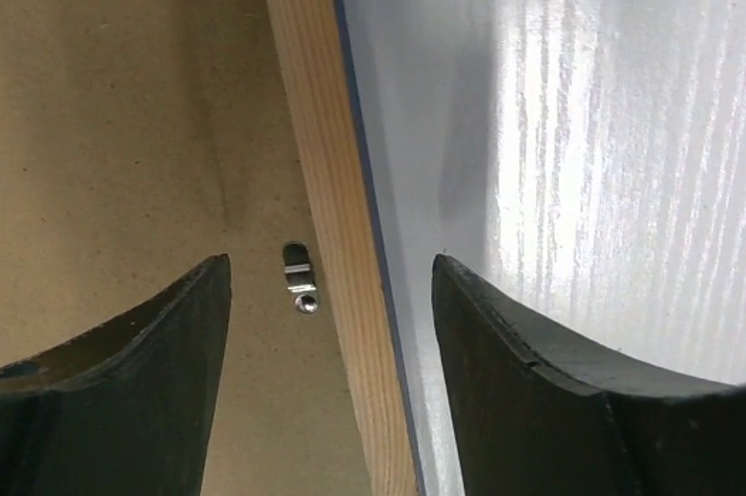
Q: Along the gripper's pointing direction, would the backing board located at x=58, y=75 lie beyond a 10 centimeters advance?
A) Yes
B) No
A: B
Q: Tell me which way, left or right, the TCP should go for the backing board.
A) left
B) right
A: A
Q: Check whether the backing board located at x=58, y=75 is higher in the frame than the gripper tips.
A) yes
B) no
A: A
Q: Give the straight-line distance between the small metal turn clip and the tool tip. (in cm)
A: 2.0 centimeters
